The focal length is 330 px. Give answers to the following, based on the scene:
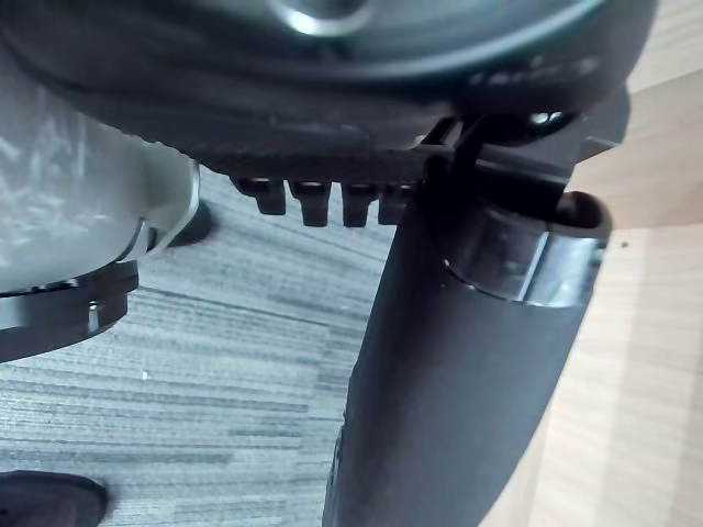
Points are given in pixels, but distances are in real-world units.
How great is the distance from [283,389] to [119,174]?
438 mm

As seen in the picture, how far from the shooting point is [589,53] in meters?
0.041

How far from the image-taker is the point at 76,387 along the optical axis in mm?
365

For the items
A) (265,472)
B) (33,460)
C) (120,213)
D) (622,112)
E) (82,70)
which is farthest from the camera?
(265,472)

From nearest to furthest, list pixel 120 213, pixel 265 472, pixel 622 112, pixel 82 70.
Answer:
pixel 82 70 < pixel 622 112 < pixel 120 213 < pixel 265 472

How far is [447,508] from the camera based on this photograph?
0.188 feet

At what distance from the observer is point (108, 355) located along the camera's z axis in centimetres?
37.7

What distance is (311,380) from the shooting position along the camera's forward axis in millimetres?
491

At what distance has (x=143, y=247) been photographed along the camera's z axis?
10.1 centimetres

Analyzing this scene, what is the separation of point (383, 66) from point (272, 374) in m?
0.471

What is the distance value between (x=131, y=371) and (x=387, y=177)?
43.4 cm

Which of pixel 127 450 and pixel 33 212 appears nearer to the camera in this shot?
pixel 33 212

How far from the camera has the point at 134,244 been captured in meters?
0.094

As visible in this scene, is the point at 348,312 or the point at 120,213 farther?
the point at 348,312

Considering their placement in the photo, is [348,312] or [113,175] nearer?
[113,175]

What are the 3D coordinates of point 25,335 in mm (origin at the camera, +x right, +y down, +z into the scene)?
(-80, 13, 77)

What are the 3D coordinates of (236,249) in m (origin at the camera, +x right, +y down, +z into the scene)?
(-0.170, -0.041, 0.435)

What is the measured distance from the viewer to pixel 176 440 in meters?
0.412

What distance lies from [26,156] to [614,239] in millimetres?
769

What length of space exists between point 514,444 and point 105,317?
11.0 cm

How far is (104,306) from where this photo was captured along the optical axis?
3.76 inches

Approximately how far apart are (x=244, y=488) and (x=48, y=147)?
0.510 metres

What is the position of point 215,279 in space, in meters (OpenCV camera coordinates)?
(-0.192, -0.002, 0.425)
